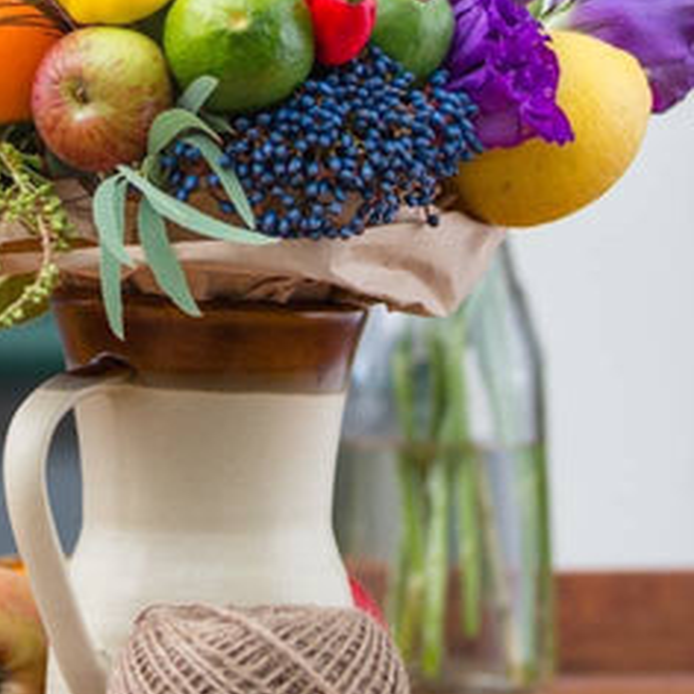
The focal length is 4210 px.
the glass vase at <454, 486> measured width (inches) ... 3.6
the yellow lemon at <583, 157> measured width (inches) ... 2.1
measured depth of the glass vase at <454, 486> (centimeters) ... 186.3
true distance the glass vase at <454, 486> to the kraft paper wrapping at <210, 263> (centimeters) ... 46.1
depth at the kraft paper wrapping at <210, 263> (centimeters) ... 143.4
